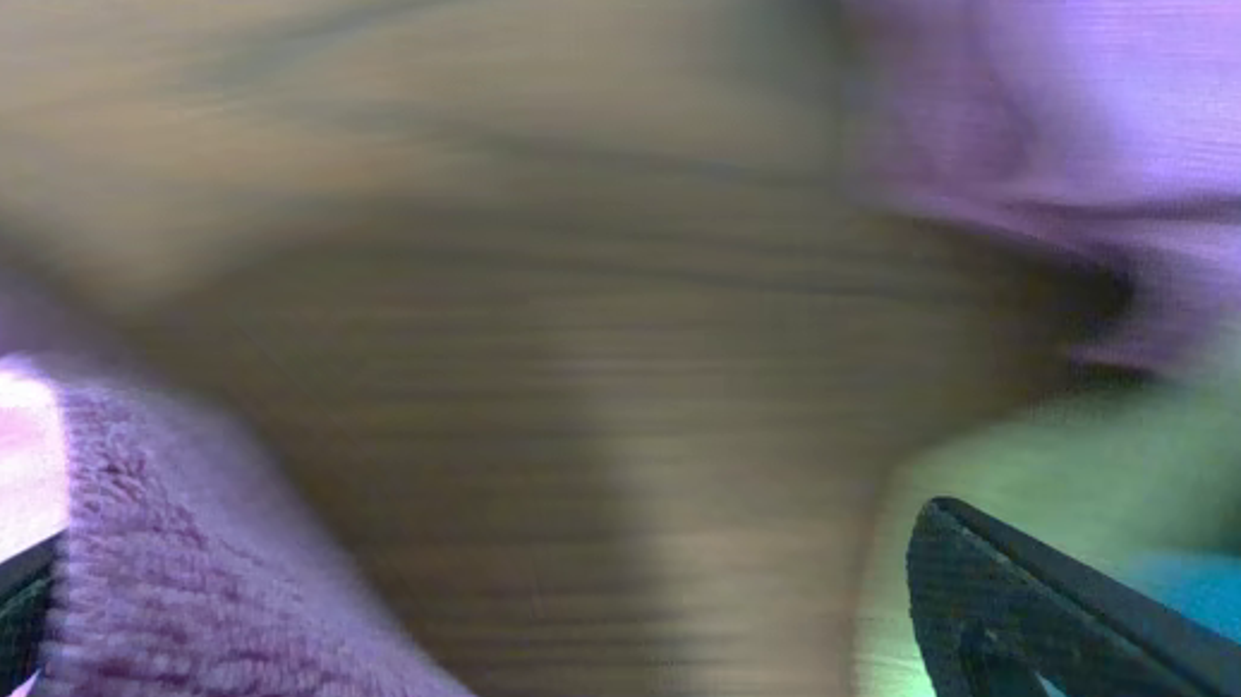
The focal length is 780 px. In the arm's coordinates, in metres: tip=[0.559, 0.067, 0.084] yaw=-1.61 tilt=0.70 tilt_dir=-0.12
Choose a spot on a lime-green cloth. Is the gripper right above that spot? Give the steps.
Lime-green cloth: at (1143, 470)
Spot straight below the gripper: (494, 532)
Gap right in the image ≈ 0.133 m
Gap up in the image ≈ 0.014 m
Image right, in the arm's axes = (cos(yaw), sin(yaw)) = (cos(-1.61), sin(-1.61)) = (-0.039, -0.999)
Image up, in the arm's axes = (-sin(yaw), cos(yaw)) = (0.999, -0.039)
Move = gap right · image right + gap up · image up = 0.133 · (-0.039, -0.999) + 0.014 · (0.999, -0.039) = (0.009, -0.133) m
New position = tip + move = (0.559, 0.067) + (0.009, -0.133) = (0.568, -0.066) m
Length of the move = √(0.009² + (-0.133)²) = 0.133 m
Lined up (within 0.02 m)? 0.133 ≥ 0.02, so no
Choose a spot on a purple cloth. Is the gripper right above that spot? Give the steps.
Purple cloth: at (1074, 27)
Spot straight below the gripper: (494, 532)
Gap right in the image ≈ 0.129 m
Gap up in the image ≈ 0.112 m
Image right, in the arm's axes = (cos(yaw), sin(yaw)) = (cos(-1.61), sin(-1.61)) = (-0.039, -0.999)
Image up, in the arm's axes = (-sin(yaw), cos(yaw)) = (0.999, -0.039)
Move = gap right · image right + gap up · image up = 0.129 · (-0.039, -0.999) + 0.112 · (0.999, -0.039) = (0.107, -0.133) m
New position = tip + move = (0.559, 0.067) + (0.107, -0.133) = (0.666, -0.066) m
Length of the move = √(0.107² + (-0.133)²) = 0.171 m
Lined up (within 0.02 m)? 0.171 ≥ 0.02, so no
